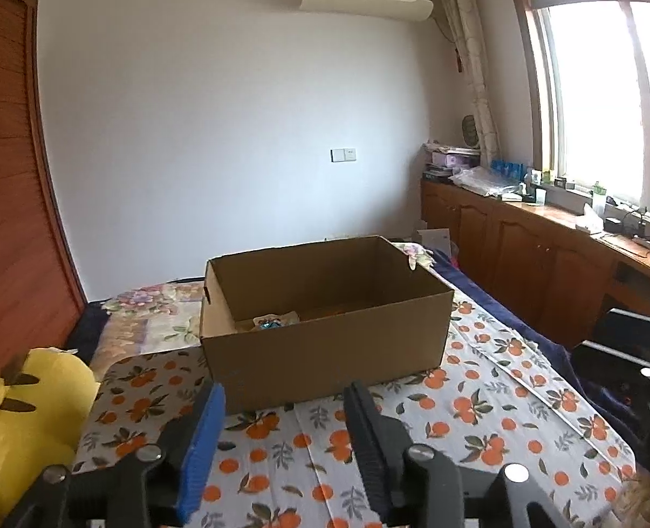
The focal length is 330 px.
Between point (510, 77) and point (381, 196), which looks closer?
point (510, 77)

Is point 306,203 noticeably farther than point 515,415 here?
Yes

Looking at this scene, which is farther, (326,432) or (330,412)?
(330,412)

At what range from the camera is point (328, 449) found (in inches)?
12.47

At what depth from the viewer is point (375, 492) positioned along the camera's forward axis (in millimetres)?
72

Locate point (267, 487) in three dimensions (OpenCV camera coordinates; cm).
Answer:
(-5.2, 21.9, 27.0)

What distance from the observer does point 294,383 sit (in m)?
0.366

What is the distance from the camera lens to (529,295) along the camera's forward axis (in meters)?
1.464

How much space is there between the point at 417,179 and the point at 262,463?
227.8 cm

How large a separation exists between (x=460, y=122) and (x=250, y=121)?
1.532 meters

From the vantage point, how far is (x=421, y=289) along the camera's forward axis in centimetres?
46.1

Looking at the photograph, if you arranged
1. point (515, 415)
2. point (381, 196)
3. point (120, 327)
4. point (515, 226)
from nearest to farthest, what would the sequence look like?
point (515, 415), point (120, 327), point (515, 226), point (381, 196)

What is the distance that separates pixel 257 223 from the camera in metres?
2.094

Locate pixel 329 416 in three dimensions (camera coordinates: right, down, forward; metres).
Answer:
(0.009, 0.178, 0.361)

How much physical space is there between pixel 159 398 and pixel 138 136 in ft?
6.048

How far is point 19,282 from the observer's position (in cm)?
62.1

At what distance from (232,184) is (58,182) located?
1.174 meters

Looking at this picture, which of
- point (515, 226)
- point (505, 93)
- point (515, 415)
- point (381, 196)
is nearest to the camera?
point (515, 415)

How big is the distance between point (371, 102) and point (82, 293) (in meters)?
1.977

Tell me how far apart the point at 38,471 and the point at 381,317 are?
59.6 cm

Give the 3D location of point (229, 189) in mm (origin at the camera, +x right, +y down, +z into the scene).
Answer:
(-578, -471, 1966)

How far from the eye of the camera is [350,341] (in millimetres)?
362

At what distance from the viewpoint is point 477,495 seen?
0.063 meters
